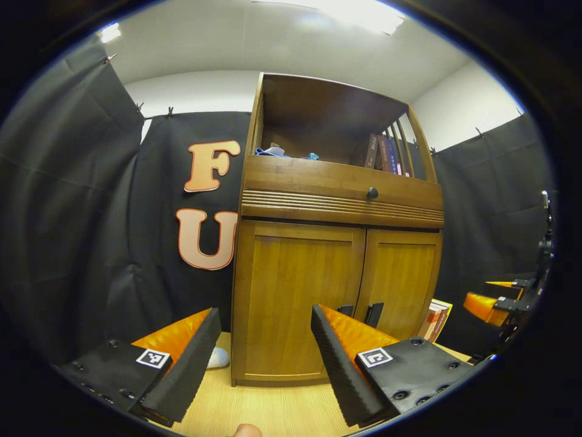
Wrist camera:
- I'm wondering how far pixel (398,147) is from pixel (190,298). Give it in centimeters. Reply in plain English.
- A string stretched from pixel (190,298) to pixel (398,147) would measure 127.7 centimeters.
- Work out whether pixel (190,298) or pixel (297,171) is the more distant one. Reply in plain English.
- In terms of distance to the camera, between pixel (190,298) and pixel (297,171) the larger belongs to pixel (190,298).
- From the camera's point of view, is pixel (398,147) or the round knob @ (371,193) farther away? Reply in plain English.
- Checking the round knob @ (371,193) against pixel (398,147), the farther from the camera turns out to be pixel (398,147).
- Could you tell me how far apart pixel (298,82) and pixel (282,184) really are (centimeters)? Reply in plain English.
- Straight-line distance, pixel (298,82) to pixel (282,184): 53.2 centimeters.
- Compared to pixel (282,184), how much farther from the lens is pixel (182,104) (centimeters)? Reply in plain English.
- Pixel (182,104) sits deeper in the scene than pixel (282,184), by 57.1 centimeters.
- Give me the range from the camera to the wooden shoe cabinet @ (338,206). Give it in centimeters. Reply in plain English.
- Relative to the camera, the wooden shoe cabinet @ (338,206) sits at a depth of 41.1 centimeters.
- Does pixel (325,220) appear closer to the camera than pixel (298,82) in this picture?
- yes
